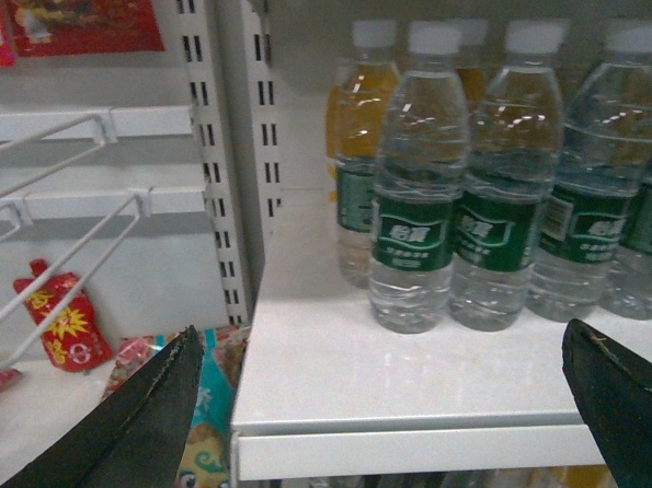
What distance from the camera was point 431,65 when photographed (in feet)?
0.920

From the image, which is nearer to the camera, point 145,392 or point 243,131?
point 145,392

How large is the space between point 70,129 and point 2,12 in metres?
0.117

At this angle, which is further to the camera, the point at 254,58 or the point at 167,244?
the point at 167,244

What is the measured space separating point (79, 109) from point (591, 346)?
0.564 meters

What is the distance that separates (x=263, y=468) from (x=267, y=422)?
0.092 feet

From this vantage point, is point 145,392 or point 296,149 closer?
point 145,392

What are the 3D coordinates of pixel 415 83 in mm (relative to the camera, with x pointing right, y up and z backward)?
(58, 104, -285)

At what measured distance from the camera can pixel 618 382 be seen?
81 mm

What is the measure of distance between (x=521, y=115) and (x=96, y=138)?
44.1 centimetres

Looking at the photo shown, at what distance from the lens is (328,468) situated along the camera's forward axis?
283 mm

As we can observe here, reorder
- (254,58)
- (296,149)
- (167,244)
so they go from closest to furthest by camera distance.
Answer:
(254,58) < (296,149) < (167,244)

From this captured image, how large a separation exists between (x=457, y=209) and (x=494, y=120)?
65 millimetres

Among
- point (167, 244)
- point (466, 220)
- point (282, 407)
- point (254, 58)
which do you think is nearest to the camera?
point (282, 407)

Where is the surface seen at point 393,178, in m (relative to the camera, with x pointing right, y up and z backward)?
(0.046, 0.044, -0.301)

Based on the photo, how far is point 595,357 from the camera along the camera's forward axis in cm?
8.7

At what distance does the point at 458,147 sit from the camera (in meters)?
0.291

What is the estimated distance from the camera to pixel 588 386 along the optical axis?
3.54 inches

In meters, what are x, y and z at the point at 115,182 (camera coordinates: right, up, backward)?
(-0.259, 0.076, -0.555)

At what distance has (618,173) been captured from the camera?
0.296 meters

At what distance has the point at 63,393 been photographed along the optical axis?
0.634 meters

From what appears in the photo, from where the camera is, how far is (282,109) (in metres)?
0.533

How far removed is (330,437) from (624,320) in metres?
0.267
